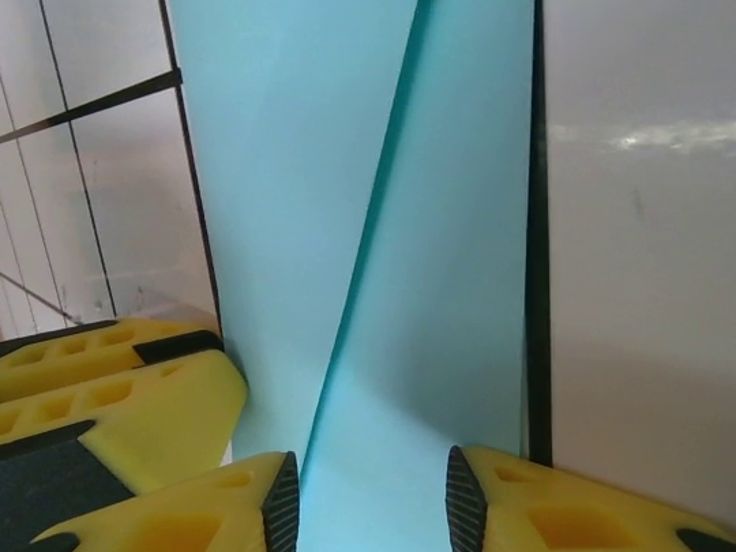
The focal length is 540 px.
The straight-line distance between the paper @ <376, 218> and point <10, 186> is 32.2 cm.
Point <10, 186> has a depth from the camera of 32.5 cm.
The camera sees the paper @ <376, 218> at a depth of 9.5 cm.
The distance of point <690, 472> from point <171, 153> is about 13.9 cm.
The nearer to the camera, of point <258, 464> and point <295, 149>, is point <258, 464>.
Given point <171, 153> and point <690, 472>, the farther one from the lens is point <171, 153>.
